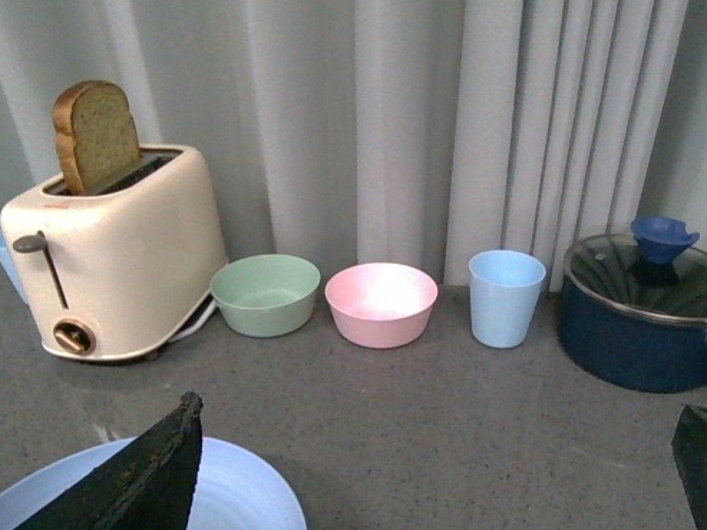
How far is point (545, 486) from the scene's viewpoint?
408 millimetres

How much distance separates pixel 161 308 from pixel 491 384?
1.052 feet

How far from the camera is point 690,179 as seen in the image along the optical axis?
58.7 centimetres

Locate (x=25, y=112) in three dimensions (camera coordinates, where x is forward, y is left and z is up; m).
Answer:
(0.665, 0.367, 0.170)

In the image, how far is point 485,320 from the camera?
0.56 m

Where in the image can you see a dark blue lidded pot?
[658,308]

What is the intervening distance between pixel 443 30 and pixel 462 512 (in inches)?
17.67

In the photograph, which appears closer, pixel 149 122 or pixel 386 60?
pixel 386 60

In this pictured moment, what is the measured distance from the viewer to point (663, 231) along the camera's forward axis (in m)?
0.51

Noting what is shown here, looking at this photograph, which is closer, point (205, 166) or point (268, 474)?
point (268, 474)

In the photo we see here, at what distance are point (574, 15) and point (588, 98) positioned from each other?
7.7 cm

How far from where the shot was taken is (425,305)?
0.59m

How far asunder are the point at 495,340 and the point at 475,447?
5.59 inches

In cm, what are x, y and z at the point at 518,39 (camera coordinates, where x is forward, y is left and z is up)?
(53.4, -15.4, 21.1)

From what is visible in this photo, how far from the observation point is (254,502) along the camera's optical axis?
0.38 m

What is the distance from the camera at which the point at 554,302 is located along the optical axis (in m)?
0.64

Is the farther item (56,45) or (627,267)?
(56,45)

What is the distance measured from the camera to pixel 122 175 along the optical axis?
1.908 ft
